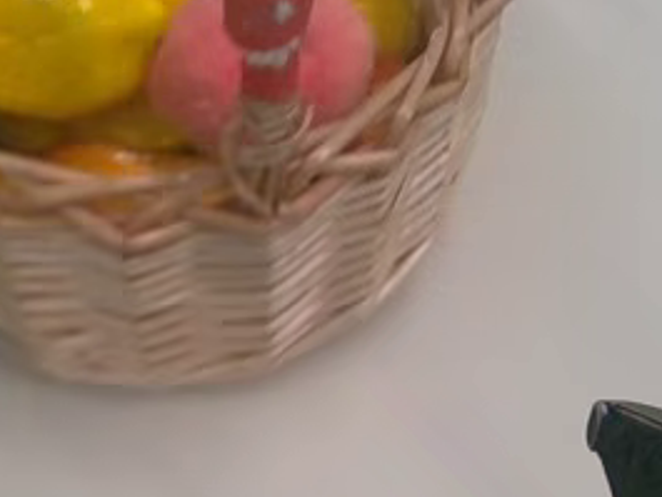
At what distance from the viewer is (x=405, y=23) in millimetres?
316

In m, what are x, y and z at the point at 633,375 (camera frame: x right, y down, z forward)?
(0.095, 0.041, 0.327)

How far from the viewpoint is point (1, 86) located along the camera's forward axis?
27.1cm

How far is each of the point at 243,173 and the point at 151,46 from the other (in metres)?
0.076

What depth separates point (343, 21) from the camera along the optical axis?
0.273 metres

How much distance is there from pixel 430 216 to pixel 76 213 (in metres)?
0.118

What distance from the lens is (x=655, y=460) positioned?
94 mm

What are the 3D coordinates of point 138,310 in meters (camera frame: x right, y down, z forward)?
(-0.049, 0.016, 0.250)

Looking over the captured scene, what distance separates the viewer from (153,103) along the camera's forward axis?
0.896ft

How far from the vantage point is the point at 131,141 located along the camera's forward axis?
0.282 meters

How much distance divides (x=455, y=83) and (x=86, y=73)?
98 millimetres

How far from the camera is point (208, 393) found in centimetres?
30.3

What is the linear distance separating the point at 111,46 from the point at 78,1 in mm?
14

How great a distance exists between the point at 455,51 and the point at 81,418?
0.150 metres

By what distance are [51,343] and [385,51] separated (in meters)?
0.132

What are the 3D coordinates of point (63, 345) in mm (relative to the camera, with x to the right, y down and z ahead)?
(-74, 27, 266)

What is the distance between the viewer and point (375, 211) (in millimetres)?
254

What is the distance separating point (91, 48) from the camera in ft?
0.874
